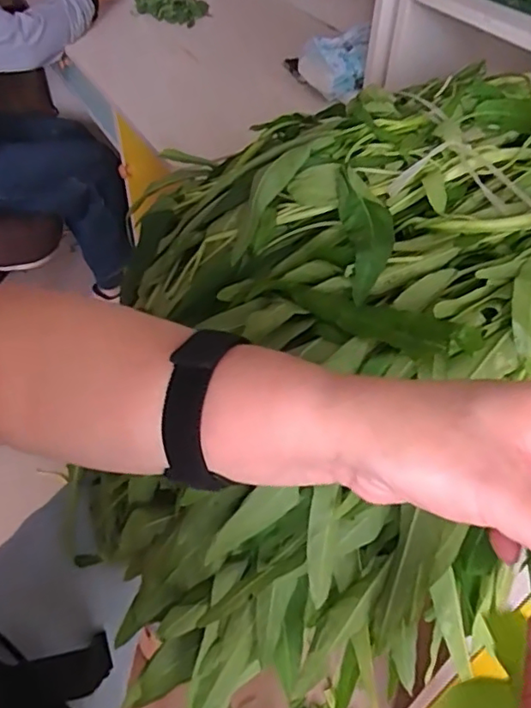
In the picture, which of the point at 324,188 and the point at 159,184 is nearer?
the point at 324,188

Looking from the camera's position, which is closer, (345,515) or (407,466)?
(407,466)

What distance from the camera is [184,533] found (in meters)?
0.44

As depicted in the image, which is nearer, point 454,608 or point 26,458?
point 454,608

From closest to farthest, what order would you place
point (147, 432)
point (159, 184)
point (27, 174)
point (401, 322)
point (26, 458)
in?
point (147, 432) < point (401, 322) < point (159, 184) < point (27, 174) < point (26, 458)

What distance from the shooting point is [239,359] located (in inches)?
10.97

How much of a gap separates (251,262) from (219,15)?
34.44 inches

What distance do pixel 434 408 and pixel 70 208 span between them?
114.9 centimetres

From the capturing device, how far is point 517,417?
233 mm

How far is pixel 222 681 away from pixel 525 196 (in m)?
0.43

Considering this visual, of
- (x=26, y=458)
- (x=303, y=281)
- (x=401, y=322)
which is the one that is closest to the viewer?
(x=401, y=322)

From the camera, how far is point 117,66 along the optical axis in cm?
110.2

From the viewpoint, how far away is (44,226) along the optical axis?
4.010 feet

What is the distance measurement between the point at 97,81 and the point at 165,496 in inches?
36.84

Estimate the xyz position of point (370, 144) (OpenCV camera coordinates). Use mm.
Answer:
(89, -179, 482)

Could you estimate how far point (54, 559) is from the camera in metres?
0.60

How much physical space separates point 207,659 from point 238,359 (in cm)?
27.9

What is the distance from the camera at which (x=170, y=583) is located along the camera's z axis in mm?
477

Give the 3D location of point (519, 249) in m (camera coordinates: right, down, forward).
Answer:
(0.187, -0.078, 0.425)

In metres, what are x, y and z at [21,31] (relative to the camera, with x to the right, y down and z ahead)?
(-0.400, -0.528, 0.904)

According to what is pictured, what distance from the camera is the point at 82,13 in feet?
3.23

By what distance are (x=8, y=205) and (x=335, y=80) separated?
70.9 cm

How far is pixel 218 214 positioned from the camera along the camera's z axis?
0.51 meters
